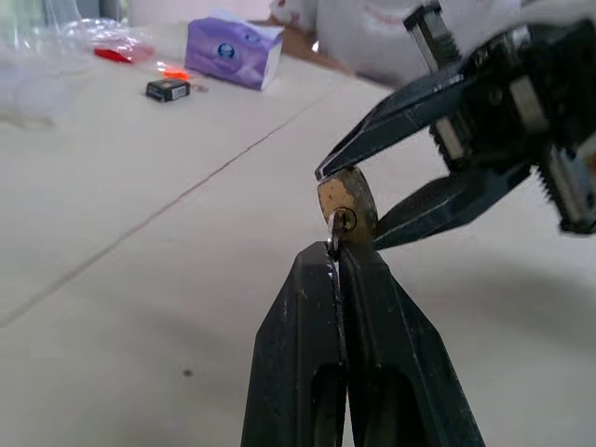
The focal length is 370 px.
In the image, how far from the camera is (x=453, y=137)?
0.143 m

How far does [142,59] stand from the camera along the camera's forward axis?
0.482m

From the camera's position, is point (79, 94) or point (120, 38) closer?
point (79, 94)

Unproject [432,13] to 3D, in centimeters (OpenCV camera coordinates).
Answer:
(4.9, -7.8, 13.2)

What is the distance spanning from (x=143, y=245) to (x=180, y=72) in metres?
0.328

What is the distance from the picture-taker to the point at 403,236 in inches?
4.51

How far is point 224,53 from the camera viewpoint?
47.8 centimetres

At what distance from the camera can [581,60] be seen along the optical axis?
0.116m

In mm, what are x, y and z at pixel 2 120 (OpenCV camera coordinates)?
(-242, -87, 295)

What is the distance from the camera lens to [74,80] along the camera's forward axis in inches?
15.42

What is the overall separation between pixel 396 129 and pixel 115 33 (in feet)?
1.920

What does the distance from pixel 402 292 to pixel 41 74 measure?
450mm

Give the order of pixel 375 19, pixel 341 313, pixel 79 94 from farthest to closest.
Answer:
1. pixel 375 19
2. pixel 79 94
3. pixel 341 313

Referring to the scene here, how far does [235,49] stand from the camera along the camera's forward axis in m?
0.476

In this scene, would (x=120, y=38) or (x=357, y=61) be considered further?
(x=357, y=61)

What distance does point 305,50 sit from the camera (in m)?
0.798

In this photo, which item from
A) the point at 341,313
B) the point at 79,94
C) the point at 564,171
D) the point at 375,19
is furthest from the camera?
the point at 375,19

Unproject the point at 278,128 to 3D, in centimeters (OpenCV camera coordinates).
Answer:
(-2.3, -11.3, 42.1)

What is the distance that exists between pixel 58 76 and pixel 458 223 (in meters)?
0.440

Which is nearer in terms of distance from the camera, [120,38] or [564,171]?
[564,171]

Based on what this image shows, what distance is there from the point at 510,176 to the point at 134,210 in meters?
0.224

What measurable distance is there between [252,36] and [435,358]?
506 millimetres

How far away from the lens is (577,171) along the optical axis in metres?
0.124
